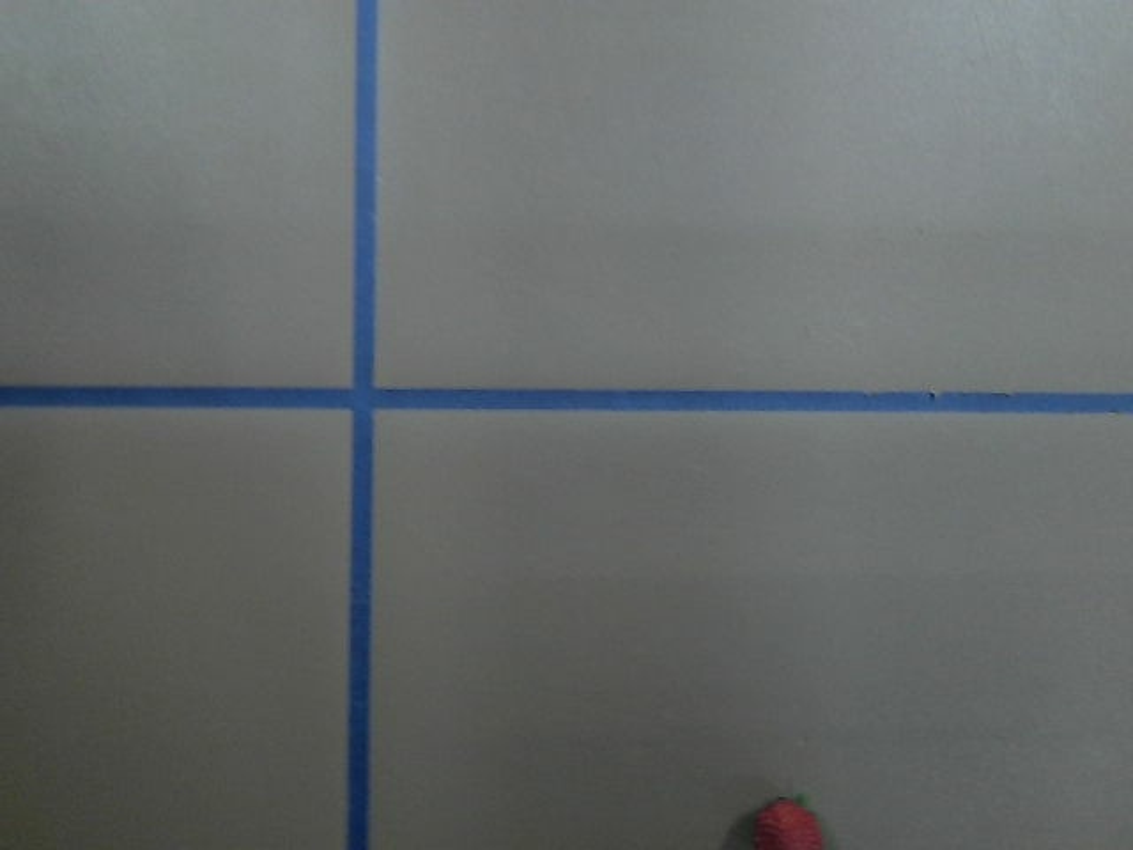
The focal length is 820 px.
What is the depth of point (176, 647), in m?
0.38
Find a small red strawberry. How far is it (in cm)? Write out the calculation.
Pixel: (785, 824)
Edge pixels: (756, 824), (818, 824)
Size in the image = 818 - 756 = 62 px
True size ≈ 2.7 cm
Depth = focal length × true size / size in the image = 820 × 2.7 / 62 = 35.7 cm
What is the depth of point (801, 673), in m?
0.39
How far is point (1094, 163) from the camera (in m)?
0.39
